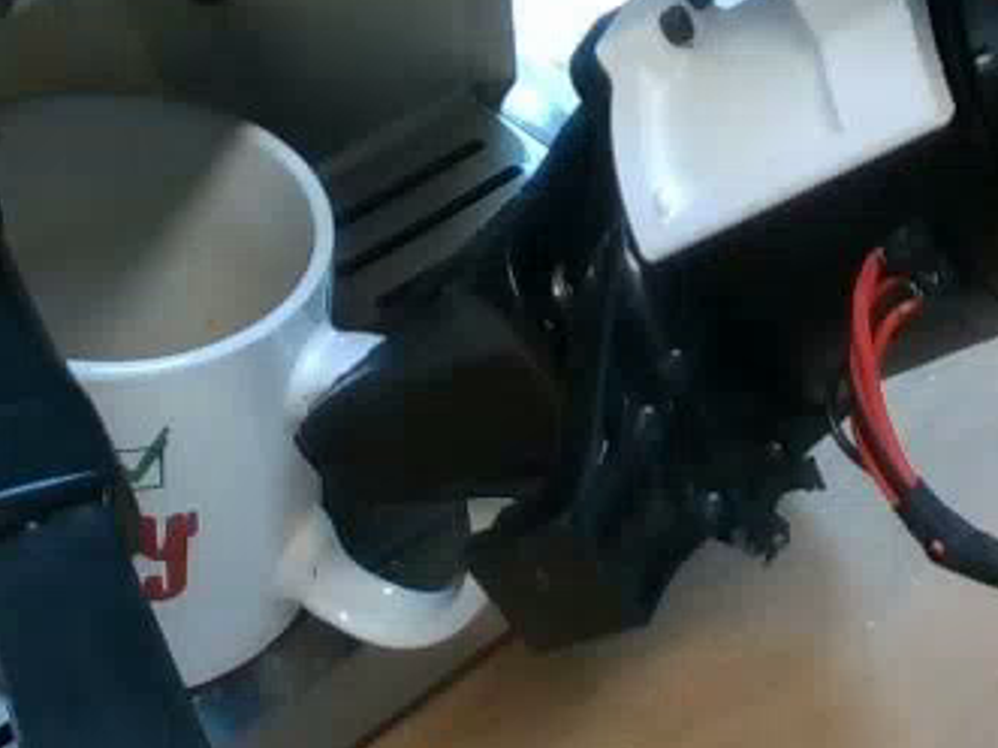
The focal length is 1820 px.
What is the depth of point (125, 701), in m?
0.220
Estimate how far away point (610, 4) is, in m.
0.662
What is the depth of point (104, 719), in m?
0.218
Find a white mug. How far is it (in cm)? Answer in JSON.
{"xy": [170, 230], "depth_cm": 36.9}
